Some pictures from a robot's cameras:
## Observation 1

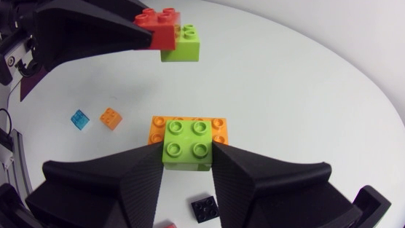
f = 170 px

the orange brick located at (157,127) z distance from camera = 13 cm.
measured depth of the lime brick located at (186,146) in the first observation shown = 11 cm.
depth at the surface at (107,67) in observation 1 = 38 cm.
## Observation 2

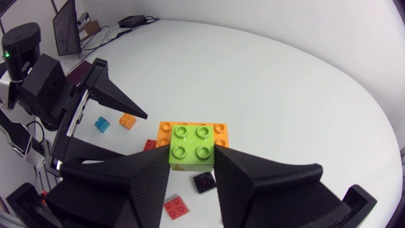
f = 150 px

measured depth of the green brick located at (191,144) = 11 cm.
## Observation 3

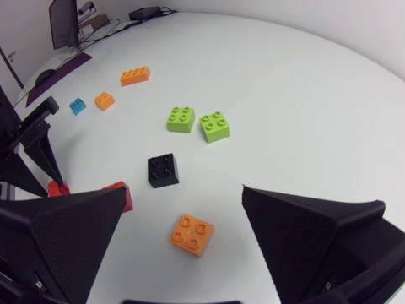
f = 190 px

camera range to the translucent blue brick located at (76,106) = 35 cm.
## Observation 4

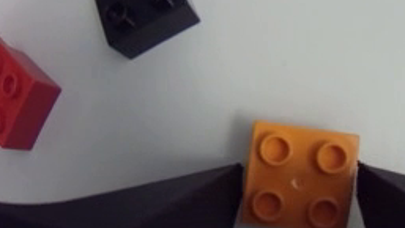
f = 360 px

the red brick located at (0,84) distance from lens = 13 cm.
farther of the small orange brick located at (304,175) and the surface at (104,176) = The surface at (104,176).
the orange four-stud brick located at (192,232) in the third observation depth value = 16 cm.
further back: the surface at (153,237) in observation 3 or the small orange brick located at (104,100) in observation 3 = The small orange brick located at (104,100) in observation 3.
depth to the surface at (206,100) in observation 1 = 31 cm.
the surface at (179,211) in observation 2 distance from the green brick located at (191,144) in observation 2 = 16 cm.
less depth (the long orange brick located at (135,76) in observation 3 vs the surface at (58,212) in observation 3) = The surface at (58,212) in observation 3.
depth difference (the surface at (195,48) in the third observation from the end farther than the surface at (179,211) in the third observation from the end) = 32 cm.
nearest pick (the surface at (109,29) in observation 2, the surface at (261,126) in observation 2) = The surface at (261,126) in observation 2.
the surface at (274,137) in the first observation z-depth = 26 cm.
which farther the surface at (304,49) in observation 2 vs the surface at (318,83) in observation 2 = The surface at (304,49) in observation 2.
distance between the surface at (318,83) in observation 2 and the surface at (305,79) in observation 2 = 5 cm.
